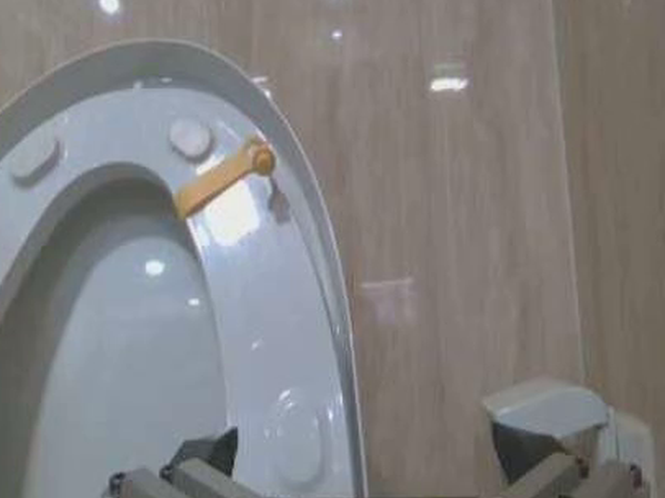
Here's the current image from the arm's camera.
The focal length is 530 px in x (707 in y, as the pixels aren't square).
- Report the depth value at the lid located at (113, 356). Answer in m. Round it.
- Approx. 0.43m.
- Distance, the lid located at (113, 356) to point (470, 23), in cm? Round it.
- Approx. 56cm.
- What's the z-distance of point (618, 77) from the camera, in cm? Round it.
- Approx. 56cm.
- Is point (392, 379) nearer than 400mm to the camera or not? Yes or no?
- No.
